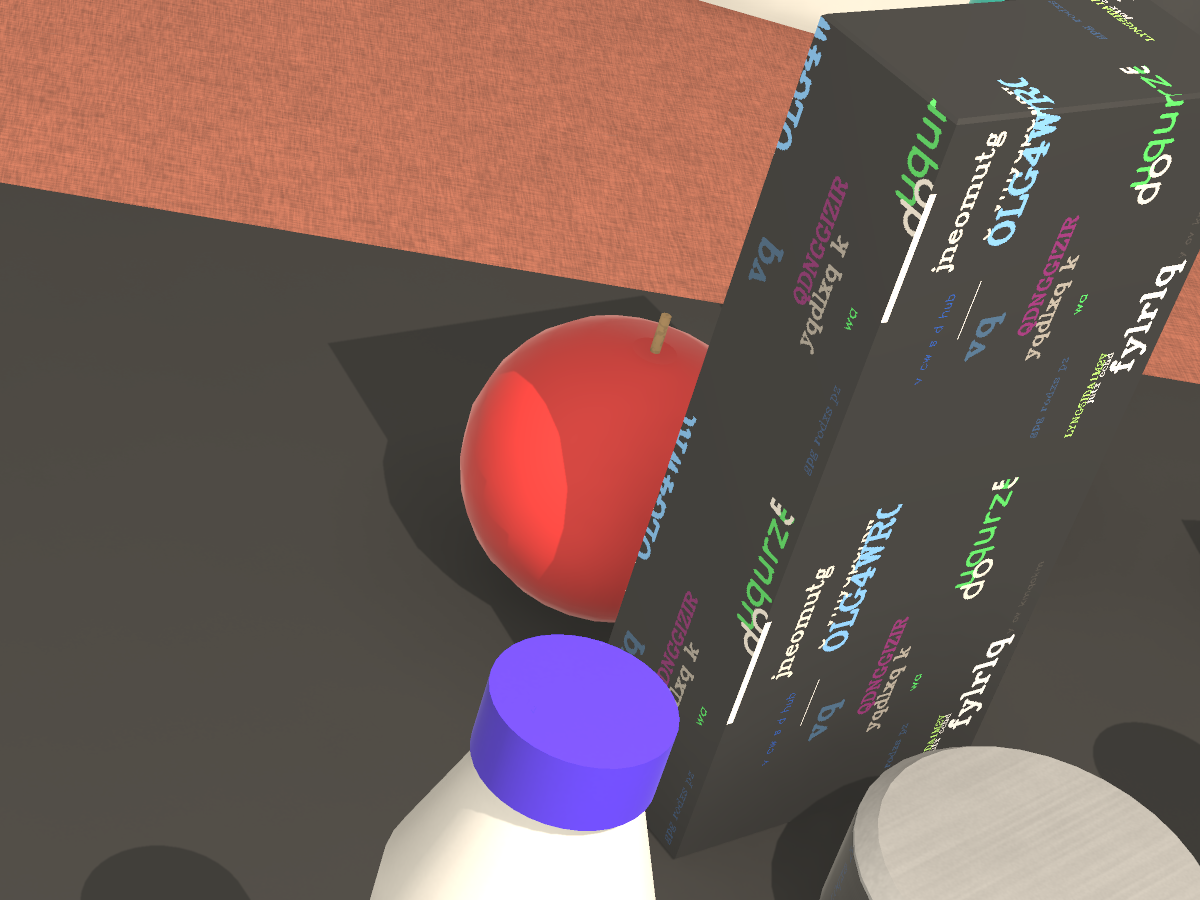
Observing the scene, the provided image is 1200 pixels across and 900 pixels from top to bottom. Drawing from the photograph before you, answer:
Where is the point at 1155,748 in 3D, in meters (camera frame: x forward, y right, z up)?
(0.636, 0.142, -0.076)

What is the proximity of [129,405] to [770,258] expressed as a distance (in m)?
0.213

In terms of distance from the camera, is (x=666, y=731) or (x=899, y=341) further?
(x=899, y=341)

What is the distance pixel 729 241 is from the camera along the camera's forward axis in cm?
262.0

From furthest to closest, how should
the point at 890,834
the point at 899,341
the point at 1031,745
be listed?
the point at 1031,745
the point at 890,834
the point at 899,341

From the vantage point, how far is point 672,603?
0.542 metres

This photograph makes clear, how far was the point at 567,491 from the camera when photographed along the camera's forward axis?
57.6 centimetres

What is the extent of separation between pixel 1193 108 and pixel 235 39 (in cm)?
229.9

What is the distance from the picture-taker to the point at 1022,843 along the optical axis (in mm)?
538

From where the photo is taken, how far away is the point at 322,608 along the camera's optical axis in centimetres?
59.6

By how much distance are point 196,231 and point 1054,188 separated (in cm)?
31.3

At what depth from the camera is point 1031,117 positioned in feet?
1.518

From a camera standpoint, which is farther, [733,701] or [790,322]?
[733,701]

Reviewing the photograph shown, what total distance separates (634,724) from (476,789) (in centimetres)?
2.7

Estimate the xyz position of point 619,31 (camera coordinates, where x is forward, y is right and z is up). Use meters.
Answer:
(2.968, 0.023, 0.499)

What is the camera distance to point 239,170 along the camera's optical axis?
2.479 metres

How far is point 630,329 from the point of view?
60.0 centimetres
